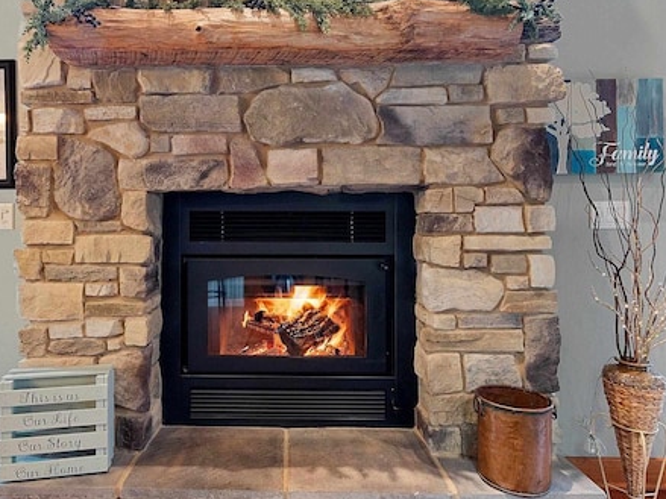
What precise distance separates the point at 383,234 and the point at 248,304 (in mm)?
615

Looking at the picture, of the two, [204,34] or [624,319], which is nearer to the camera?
[204,34]

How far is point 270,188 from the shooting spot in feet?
6.12

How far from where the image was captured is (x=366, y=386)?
214 centimetres

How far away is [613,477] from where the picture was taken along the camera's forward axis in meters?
2.47

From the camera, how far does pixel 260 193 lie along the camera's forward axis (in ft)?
6.61

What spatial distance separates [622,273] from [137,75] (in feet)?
7.16

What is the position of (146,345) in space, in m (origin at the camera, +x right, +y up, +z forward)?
(-0.67, -0.34, 1.86)

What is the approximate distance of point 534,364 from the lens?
1.94 m

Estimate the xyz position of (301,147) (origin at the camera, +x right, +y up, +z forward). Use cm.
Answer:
(-12, 36, 183)

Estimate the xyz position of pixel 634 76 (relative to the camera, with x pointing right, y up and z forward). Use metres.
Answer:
(1.30, 0.76, 2.38)

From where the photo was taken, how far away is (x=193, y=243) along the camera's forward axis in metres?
2.04

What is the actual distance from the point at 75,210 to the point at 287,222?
2.58 feet

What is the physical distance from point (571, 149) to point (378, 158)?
101 centimetres

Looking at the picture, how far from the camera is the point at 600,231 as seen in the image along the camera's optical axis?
2.40 m

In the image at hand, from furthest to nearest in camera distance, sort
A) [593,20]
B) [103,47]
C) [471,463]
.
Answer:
[593,20]
[471,463]
[103,47]

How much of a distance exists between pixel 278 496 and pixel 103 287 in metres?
0.91

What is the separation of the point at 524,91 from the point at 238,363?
1.47 meters

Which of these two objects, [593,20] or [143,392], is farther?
[593,20]

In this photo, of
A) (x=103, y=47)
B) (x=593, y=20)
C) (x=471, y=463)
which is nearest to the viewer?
(x=103, y=47)

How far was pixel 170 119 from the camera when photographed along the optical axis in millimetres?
1783

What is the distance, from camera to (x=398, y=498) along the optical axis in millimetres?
1691

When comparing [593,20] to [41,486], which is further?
[593,20]
